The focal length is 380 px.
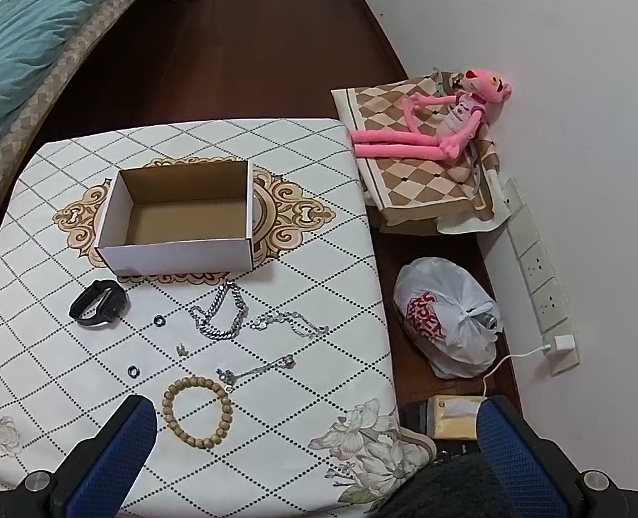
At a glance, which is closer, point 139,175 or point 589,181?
point 139,175

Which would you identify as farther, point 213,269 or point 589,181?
point 589,181

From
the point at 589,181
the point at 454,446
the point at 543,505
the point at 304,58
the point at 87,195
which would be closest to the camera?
the point at 543,505

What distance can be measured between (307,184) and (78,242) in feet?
1.09

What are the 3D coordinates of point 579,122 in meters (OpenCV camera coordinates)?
(0.473, -0.260, 0.549)

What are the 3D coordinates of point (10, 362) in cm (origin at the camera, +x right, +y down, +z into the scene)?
(-39.2, 12.1, 35.4)

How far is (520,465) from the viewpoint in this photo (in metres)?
0.07

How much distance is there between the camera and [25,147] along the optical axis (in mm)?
630

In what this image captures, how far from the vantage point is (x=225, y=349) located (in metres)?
0.40

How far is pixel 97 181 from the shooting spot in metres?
0.51

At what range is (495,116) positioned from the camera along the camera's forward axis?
823 mm

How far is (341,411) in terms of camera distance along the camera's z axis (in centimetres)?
37.8

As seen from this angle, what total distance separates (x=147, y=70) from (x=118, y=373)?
1495mm

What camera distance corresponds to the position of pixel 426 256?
3.222ft

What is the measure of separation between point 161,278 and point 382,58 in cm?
156.5

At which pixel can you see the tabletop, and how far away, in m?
(72, 364), 0.368 m

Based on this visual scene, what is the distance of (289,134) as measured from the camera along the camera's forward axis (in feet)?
1.93

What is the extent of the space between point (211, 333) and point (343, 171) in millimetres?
300
